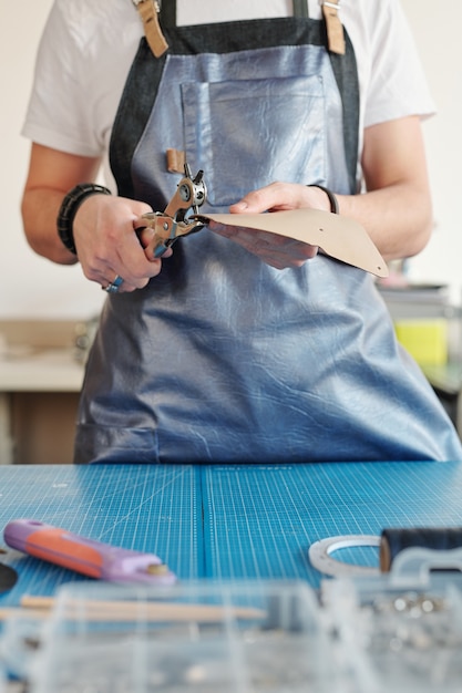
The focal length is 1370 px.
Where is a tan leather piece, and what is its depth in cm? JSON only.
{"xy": [315, 234], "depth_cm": 134.5}
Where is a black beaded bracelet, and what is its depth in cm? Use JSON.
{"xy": [72, 209], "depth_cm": 160.1}
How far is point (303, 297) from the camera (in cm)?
158.5
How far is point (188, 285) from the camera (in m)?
1.576
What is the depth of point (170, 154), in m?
1.597
